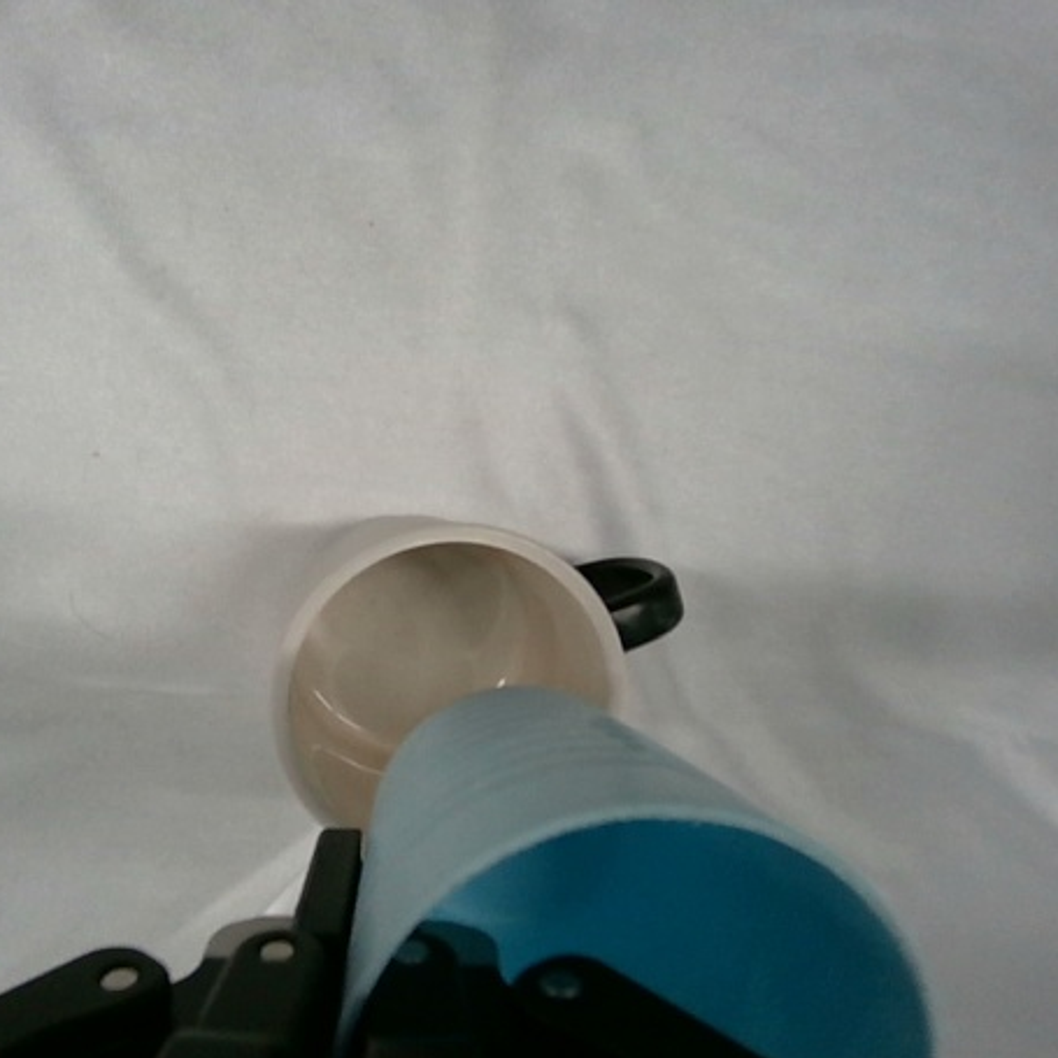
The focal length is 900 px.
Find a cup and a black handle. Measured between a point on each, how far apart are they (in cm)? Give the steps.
Cup: pixel (424, 615), depth ≈ 32.1 cm
Black handle: pixel (635, 587), depth ≈ 31.8 cm
Offset across the image ≈ 7.5 cm
Depth offset = 32.1 − 31.8 = 0.3 cm
Straight-line distance = √(offset across the image² + depth offset²) = √(7.5² + 0.3²) = 7.5 cm
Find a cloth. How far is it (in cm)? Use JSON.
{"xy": [77, 303], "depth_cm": 29.3}
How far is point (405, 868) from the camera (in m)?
0.129
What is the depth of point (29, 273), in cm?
29.0
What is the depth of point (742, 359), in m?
0.330
